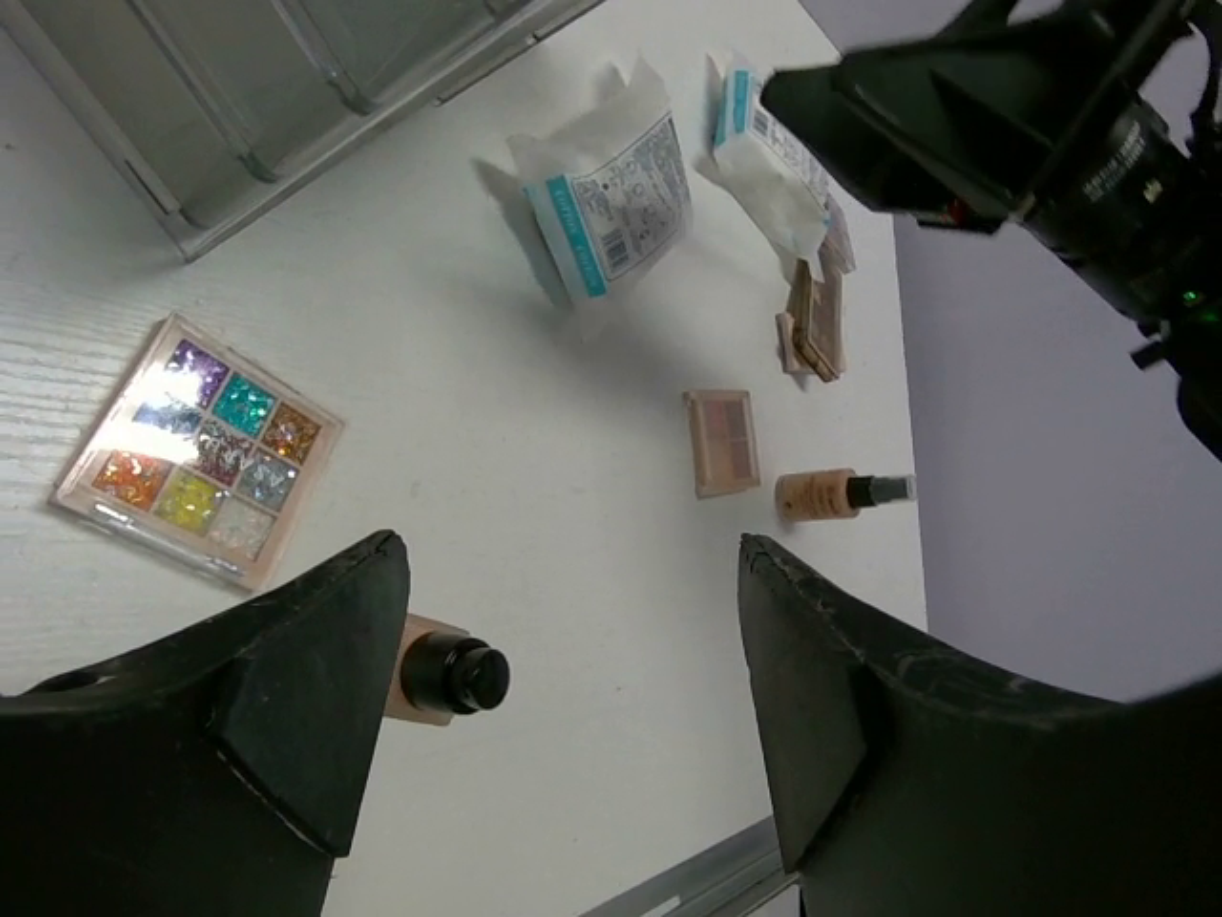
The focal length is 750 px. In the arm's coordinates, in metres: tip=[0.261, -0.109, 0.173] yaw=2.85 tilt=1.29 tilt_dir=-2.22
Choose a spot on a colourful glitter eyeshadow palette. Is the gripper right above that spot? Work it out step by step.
Colourful glitter eyeshadow palette: at (201, 463)
Where the gripper would land: (210, 585)
Error right in the image: about -0.009 m
Error up in the image: about 0.040 m
Image right, in the arm's axes = (cos(yaw), sin(yaw)) = (cos(2.85), sin(2.85)) = (-0.958, 0.287)
Image up, in the arm's axes = (-sin(yaw), cos(yaw)) = (-0.287, -0.958)
Move = error right * image right + error up * image up = -0.009 * (-0.958, 0.287) + 0.040 * (-0.287, -0.958) = (-0.003, -0.041) m
Goal = tip + move = (0.261, -0.109) + (-0.003, -0.041) = (0.258, -0.150) m
Distance to move = sqrt((-0.003)^2 + (-0.041)^2) = 0.041 m
Lined up (within 0.02 m)? 0.041 >= 0.02, so no
